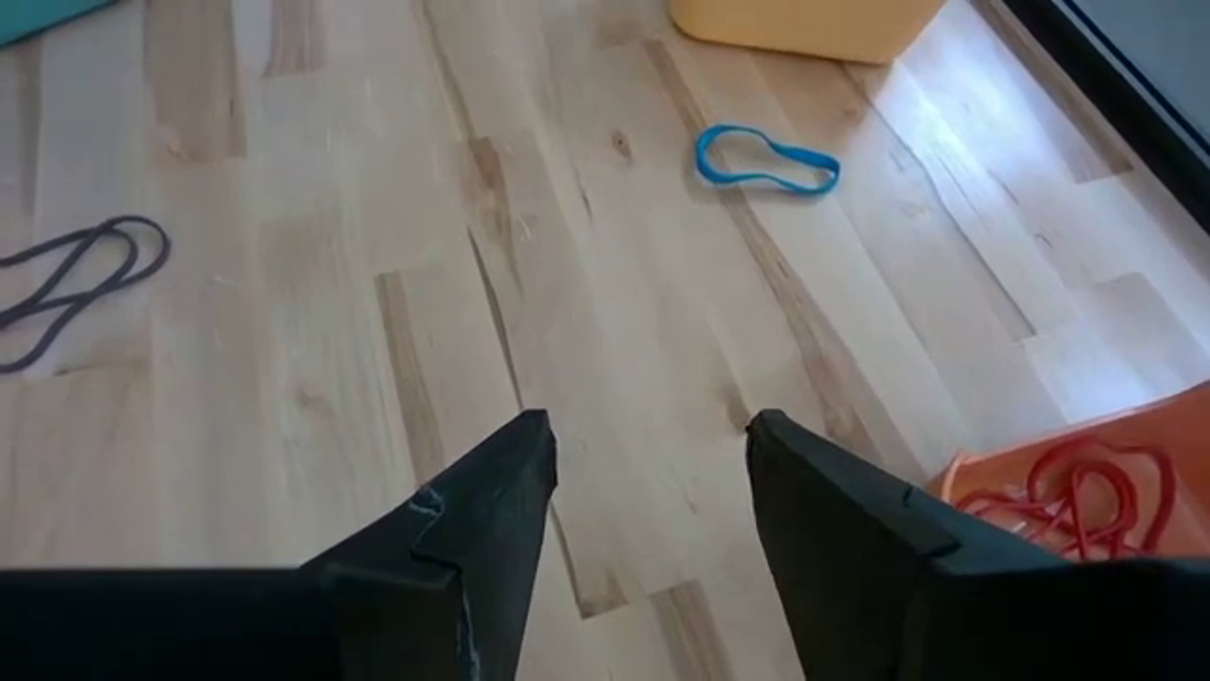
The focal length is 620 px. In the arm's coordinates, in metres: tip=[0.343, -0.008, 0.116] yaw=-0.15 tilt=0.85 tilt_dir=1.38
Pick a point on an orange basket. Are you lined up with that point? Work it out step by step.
Orange basket: pixel (1120, 470)
Going straight down, the gripper lands at: (616, 551)
Gap right in the image ≈ 0.193 m
Gap up in the image ≈ 0.029 m
Image right, in the arm's axes = (cos(yaw), sin(yaw)) = (cos(-0.15), sin(-0.15)) = (0.989, -0.149)
Image up, in the arm's axes = (-sin(yaw), cos(yaw)) = (0.149, 0.989)
Move = gap right × image right + gap up × image up = 0.193 × (0.989, -0.149) + 0.029 × (0.149, 0.989) = (0.195, 0.000) m
New position = tip + move = (0.343, -0.008) + (0.195, 0.000) = (0.538, -0.008) m
Length of the move = √(0.195² + 0.000²) = 0.195 m
Lined up (within 0.02 m)? 0.195 ≥ 0.02, so no
